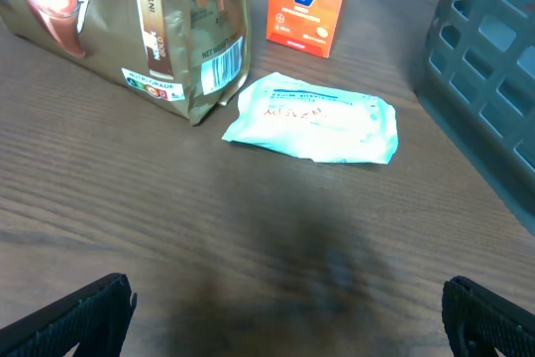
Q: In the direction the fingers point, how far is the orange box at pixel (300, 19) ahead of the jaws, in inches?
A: 10.5 inches.
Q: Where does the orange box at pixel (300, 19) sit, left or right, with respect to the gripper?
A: Right.
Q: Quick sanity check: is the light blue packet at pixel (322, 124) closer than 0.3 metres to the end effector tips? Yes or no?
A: Yes.
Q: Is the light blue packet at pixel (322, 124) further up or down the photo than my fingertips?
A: Up.
